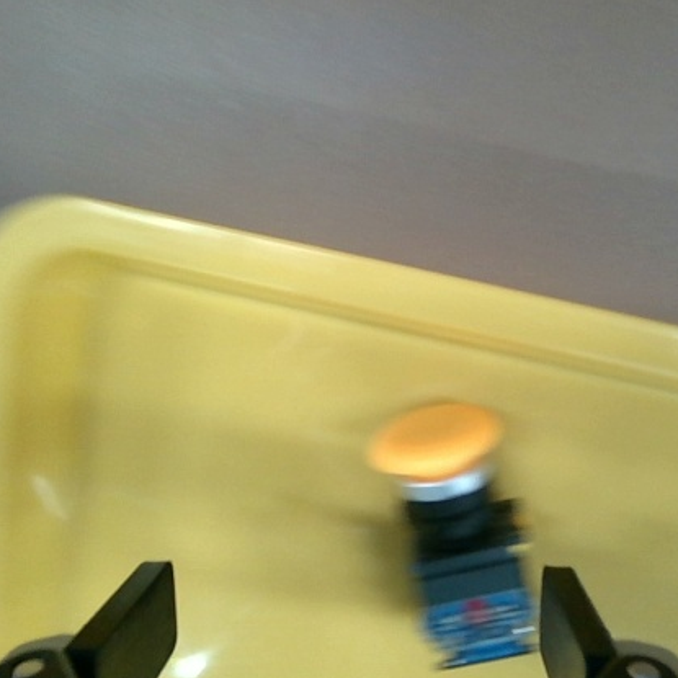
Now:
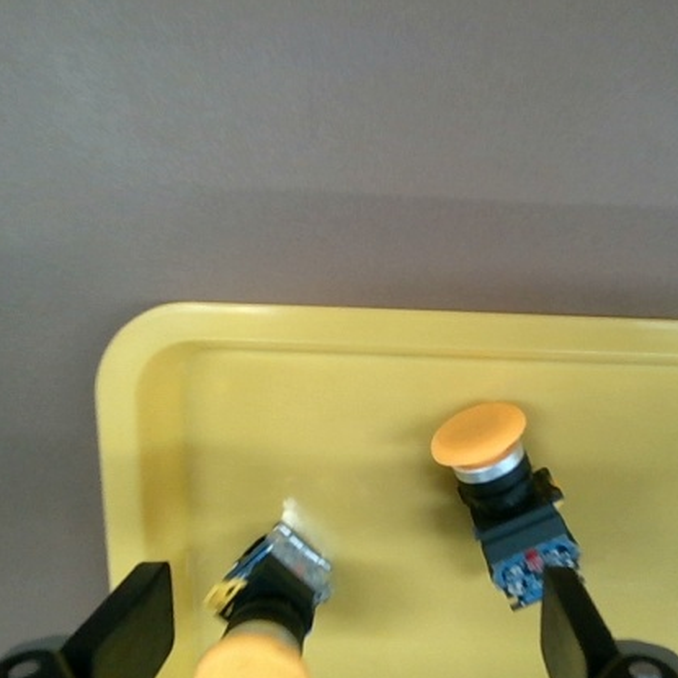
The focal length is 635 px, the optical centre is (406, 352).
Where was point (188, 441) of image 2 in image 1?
[77, 388]
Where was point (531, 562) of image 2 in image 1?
[472, 615]
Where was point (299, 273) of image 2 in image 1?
[245, 198]
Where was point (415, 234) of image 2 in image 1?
[399, 173]
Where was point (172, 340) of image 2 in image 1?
[59, 246]
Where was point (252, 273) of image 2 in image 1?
[187, 187]
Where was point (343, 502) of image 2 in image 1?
[255, 496]
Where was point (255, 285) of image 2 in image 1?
[188, 203]
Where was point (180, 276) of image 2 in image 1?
[97, 176]
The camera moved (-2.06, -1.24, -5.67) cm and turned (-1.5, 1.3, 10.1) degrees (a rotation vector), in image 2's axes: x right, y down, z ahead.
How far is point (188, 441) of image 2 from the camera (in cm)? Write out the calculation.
Same point in image 1: (77, 388)
Lens distortion: small
Corrected for the turn = (77, 388) rotated by (1.5, -1.3, -10.1) degrees = (69, 431)
Disparity in x = 69 − 188 = -119 px
Pixels from centre = 69 − 406 = -337 px
Depth = (focal length × move right − pixels from centre × move ahead) ÷ disparity = (635 × (-2.06) − (-337) × (-5.67)) ÷ (-119) = (-1308.1 − 1910.79) ÷ (-119) = -3218.89 ÷ (-119) = 27.0 cm
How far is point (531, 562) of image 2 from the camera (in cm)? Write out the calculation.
Same point in image 1: (472, 615)
Lens distortion: small
Corrected for the turn = (472, 615) rotated by (1.5, -1.3, -10.1) degrees = (500, 581)
Disparity in x = 500 − 531 = -31 px
Pixels from centre = 500 − 406 = 94 px
Depth = (focal length × move right − pixels from centre × move ahead) ÷ disparity = (635 × (-2.06) − 94 × (-5.67)) ÷ (-31) = (-1308.1 − (-532.98)) ÷ (-31) = -775.12 ÷ (-31) = 25.0 cm
